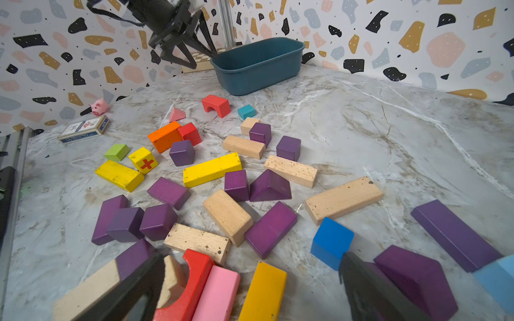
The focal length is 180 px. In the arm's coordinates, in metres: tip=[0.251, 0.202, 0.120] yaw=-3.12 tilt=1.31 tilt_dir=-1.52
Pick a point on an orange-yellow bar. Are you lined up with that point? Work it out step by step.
Orange-yellow bar: at (264, 291)
Spot straight below the gripper: (267, 306)
Offset right in the image ≈ -0.002 m
Offset up in the image ≈ 0.010 m
Image right, in the arm's axes = (cos(yaw), sin(yaw)) = (cos(-3.12), sin(-3.12)) = (-1.000, -0.022)
Image up, in the arm's axes = (-sin(yaw), cos(yaw)) = (0.022, -1.000)
Move = offset right · image right + offset up · image up = -0.002 · (-1.000, -0.022) + 0.010 · (0.022, -1.000) = (0.002, -0.010) m
Goal = tip + move = (0.251, 0.202) + (0.002, -0.010) = (0.253, 0.192) m
Length of the move = √(0.002² + (-0.010)²) = 0.010 m
Lined up (within 0.02 m)? 0.010 < 0.02, so yes
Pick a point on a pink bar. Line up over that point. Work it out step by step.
Pink bar: at (219, 291)
Spot straight below the gripper: (267, 306)
Offset right in the image ≈ -0.043 m
Offset up in the image ≈ 0.011 m
Image right, in the arm's axes = (cos(yaw), sin(yaw)) = (cos(-3.12), sin(-3.12)) = (-1.000, -0.022)
Image up, in the arm's axes = (-sin(yaw), cos(yaw)) = (0.022, -1.000)
Move = offset right · image right + offset up · image up = -0.043 · (-1.000, -0.022) + 0.011 · (0.022, -1.000) = (0.043, -0.010) m
Goal = tip + move = (0.251, 0.202) + (0.043, -0.010) = (0.294, 0.192) m
Length of the move = √(0.043² + (-0.010)²) = 0.044 m
Lined up already (within 0.02 m)? 0.044 ≥ 0.02, so no
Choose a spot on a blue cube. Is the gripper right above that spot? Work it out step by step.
Blue cube: at (332, 241)
Spot straight below the gripper: (267, 306)
Offset right in the image ≈ 0.065 m
Offset up in the image ≈ 0.043 m
Image right, in the arm's axes = (cos(yaw), sin(yaw)) = (cos(-3.12), sin(-3.12)) = (-1.000, -0.022)
Image up, in the arm's axes = (-sin(yaw), cos(yaw)) = (0.022, -1.000)
Move = offset right · image right + offset up · image up = 0.065 · (-1.000, -0.022) + 0.043 · (0.022, -1.000) = (-0.064, -0.044) m
Goal = tip + move = (0.251, 0.202) + (-0.064, -0.044) = (0.187, 0.158) m
Length of the move = √((-0.064)² + (-0.044)²) = 0.078 m
Lined up (within 0.02 m)? 0.078 ≥ 0.02, so no
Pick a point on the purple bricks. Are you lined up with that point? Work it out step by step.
Purple bricks: at (169, 191)
Spot straight below the gripper: (267, 306)
Offset right in the image ≈ -0.134 m
Offset up in the image ≈ 0.128 m
Image right, in the arm's axes = (cos(yaw), sin(yaw)) = (cos(-3.12), sin(-3.12)) = (-1.000, -0.022)
Image up, in the arm's axes = (-sin(yaw), cos(yaw)) = (0.022, -1.000)
Move = offset right · image right + offset up · image up = -0.134 · (-1.000, -0.022) + 0.128 · (0.022, -1.000) = (0.137, -0.125) m
Goal = tip + move = (0.251, 0.202) + (0.137, -0.125) = (0.388, 0.077) m
Length of the move = √(0.137² + (-0.125)²) = 0.185 m
Lined up (within 0.02 m)? 0.185 ≥ 0.02, so no
